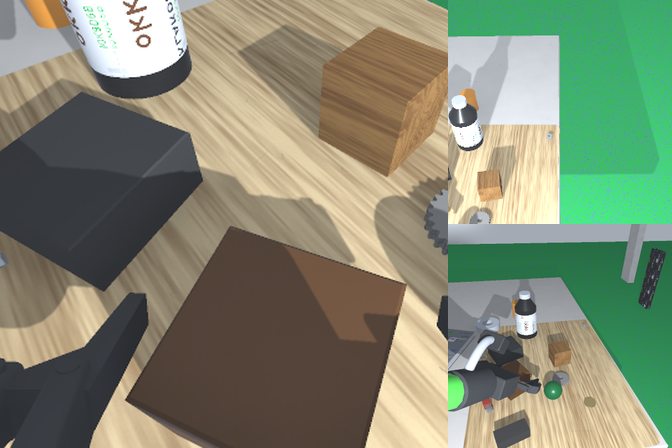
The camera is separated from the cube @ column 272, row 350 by 9.4cm.
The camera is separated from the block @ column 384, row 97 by 16.0cm.
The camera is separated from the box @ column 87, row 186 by 16.6cm.
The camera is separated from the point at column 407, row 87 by 15.8cm.
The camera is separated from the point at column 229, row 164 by 20.8cm.
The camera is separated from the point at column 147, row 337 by 15.9cm.
